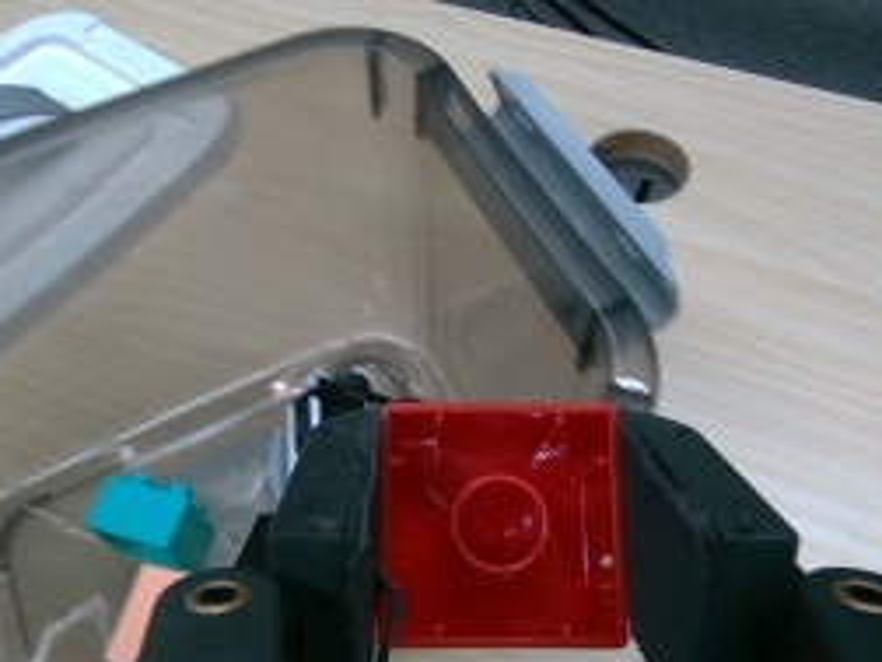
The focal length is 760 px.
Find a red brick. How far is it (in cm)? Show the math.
Position in the image: (498, 527)
Endpoints: (504, 408), (504, 646)
Size in the image = 646 - 408 = 238 px
Actual size ≈ 3.0 cm
Distance from the camera = focal length × actual size / size in the image = 760 × 3.0 / 238 = 9.6 cm
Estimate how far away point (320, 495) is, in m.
0.080
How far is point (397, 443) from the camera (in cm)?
9.8
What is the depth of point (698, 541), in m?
0.073
